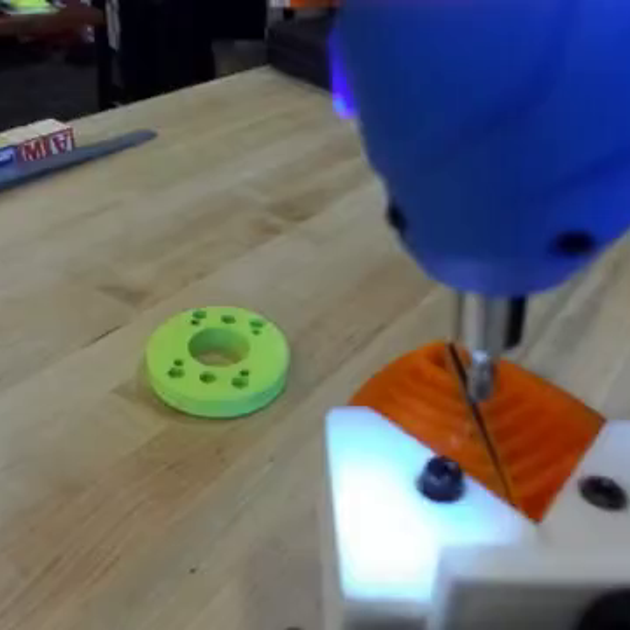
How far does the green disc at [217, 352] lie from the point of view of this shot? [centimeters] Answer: It's about 41.8 centimeters away.
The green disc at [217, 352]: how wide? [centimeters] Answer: 8.6 centimeters
